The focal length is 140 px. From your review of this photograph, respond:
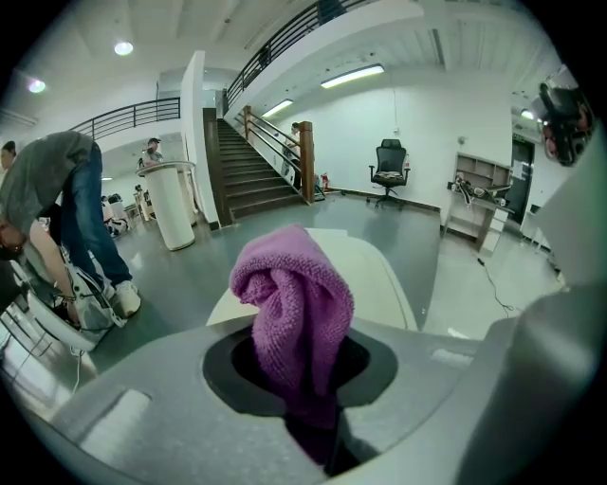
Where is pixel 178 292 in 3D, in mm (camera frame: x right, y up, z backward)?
(-690, -293, -634)

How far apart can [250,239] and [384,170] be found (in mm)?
2362

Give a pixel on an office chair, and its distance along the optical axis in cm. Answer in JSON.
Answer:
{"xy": [389, 167], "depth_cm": 203.7}

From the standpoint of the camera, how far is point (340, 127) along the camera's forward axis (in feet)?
8.326

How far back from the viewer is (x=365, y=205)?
2.149 metres

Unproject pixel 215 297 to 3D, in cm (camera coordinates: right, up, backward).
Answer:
(-42.3, -28.4, -61.6)

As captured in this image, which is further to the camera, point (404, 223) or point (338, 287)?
point (404, 223)

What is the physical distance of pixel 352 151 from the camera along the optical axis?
2595 mm

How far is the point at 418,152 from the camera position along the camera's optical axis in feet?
5.658

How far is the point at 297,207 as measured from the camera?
210.1 centimetres

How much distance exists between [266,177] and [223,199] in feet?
4.044

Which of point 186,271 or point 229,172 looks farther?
point 229,172

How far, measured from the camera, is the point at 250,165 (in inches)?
95.66

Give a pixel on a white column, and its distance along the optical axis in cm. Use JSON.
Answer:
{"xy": [174, 205], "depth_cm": 96.0}

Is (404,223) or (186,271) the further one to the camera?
(404,223)

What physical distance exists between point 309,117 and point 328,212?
2.949m

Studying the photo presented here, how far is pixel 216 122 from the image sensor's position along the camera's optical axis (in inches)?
42.26

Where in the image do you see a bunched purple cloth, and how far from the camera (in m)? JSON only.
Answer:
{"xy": [294, 304], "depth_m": 0.065}

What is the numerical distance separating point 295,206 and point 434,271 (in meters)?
1.851

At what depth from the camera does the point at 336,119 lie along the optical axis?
253.0 cm
